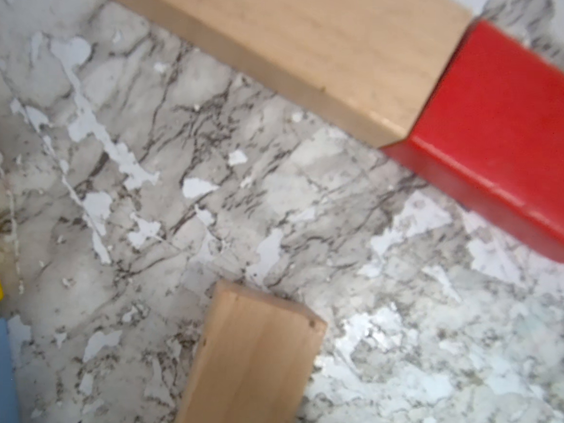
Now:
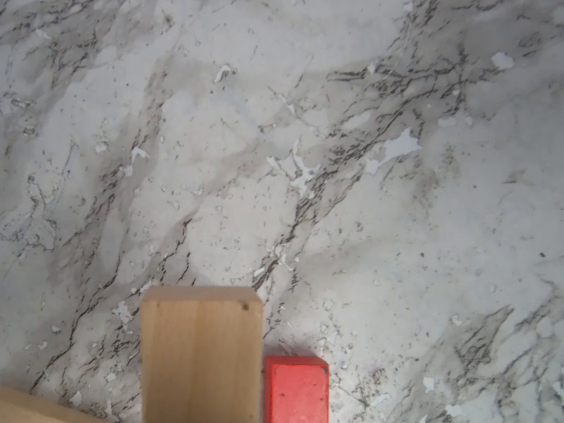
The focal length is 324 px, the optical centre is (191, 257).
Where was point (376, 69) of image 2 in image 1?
out of view
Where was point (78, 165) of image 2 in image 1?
out of view
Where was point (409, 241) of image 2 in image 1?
out of view
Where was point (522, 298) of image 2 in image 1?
out of view
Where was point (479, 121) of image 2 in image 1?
out of view
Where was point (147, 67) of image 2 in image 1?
out of view
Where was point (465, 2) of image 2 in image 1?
out of view
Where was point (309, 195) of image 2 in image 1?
out of view
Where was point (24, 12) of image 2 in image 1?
out of view
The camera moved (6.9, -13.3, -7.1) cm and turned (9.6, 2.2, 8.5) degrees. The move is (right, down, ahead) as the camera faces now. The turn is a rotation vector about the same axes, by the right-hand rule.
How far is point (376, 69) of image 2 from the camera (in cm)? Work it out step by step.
Same point in image 1: out of view, so can't triangulate
Depth by eye ≈ 17.7 cm
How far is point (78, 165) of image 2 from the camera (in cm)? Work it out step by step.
Same point in image 1: out of view, so can't triangulate
Depth by eye ≈ 17.2 cm
